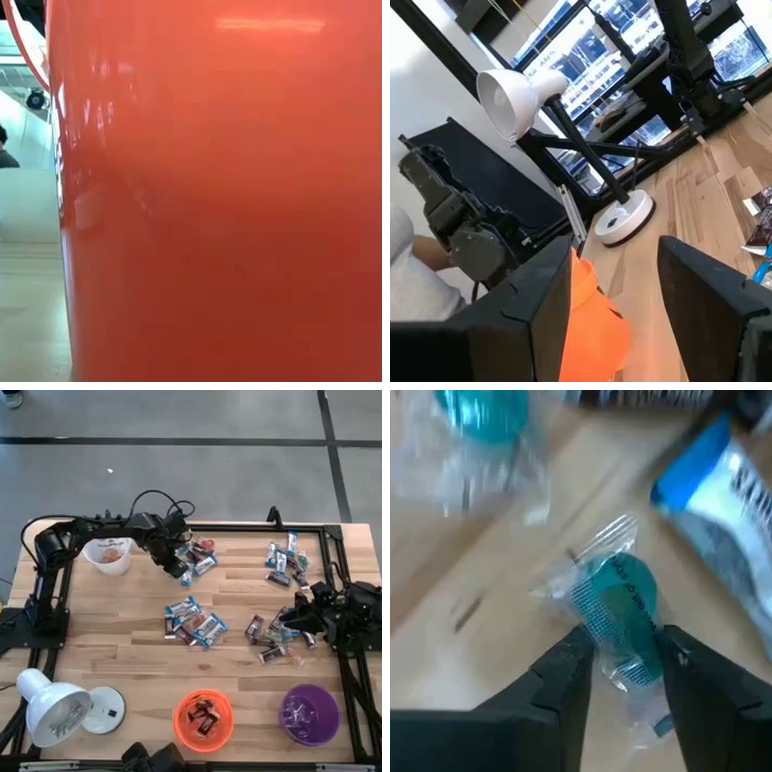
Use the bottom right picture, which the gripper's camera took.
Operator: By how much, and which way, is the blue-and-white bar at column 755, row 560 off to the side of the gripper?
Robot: right 3.3 centimetres
